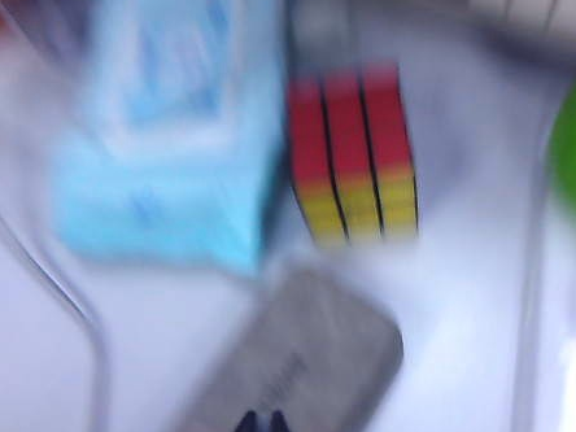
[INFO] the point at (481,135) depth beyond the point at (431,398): 5.2 centimeters
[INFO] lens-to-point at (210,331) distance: 32.4 centimeters
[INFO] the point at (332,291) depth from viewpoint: 28.3 centimeters
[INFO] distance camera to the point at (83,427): 31.8 centimeters
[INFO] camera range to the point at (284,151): 32.3 centimeters
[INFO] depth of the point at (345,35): 37.7 centimeters
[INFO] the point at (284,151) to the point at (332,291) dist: 8.5 centimeters
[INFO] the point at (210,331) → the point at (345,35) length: 20.3 centimeters
